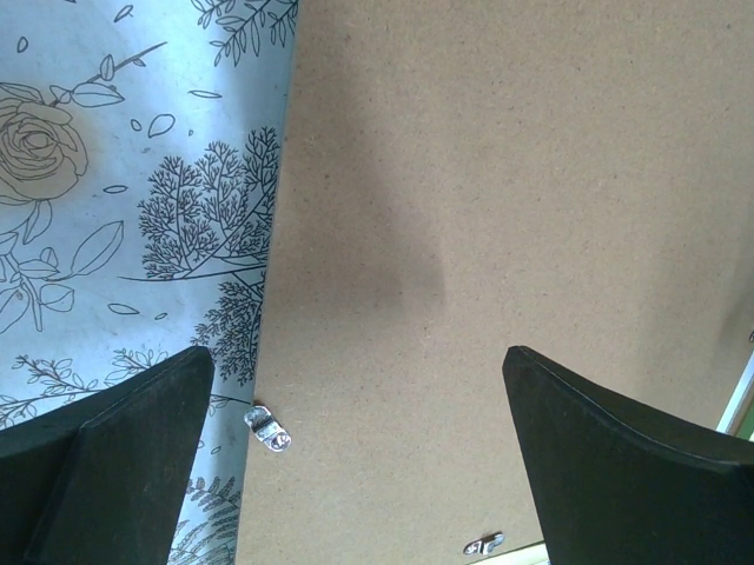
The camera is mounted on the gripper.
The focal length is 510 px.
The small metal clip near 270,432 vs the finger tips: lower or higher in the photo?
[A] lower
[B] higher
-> [A]
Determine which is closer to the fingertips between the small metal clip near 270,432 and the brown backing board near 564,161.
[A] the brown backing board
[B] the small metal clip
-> [B]
